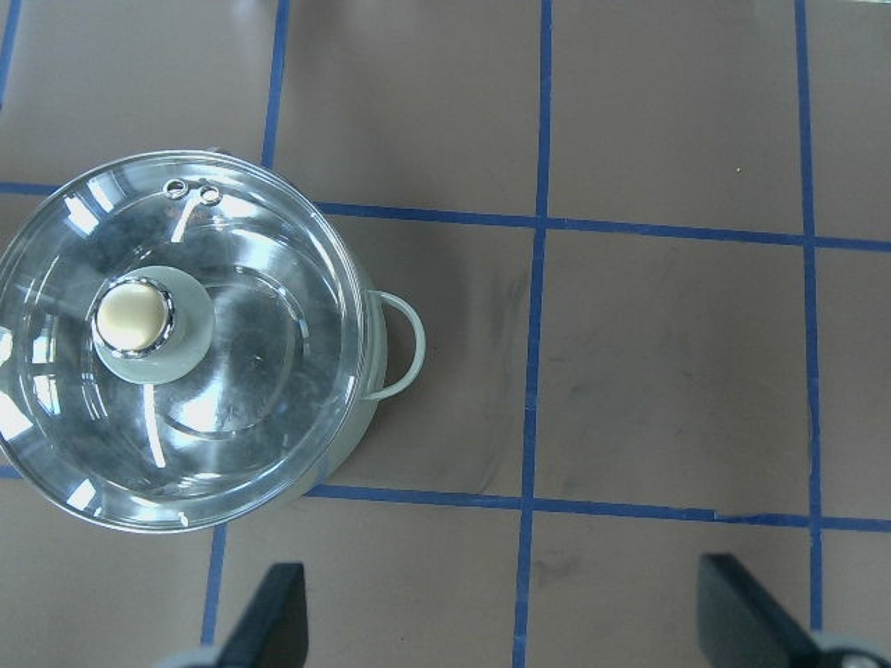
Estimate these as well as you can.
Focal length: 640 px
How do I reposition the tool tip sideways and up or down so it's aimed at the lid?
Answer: Left: 16.2 centimeters / up: 4.5 centimeters
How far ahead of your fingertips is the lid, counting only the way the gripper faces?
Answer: 20.8 centimeters
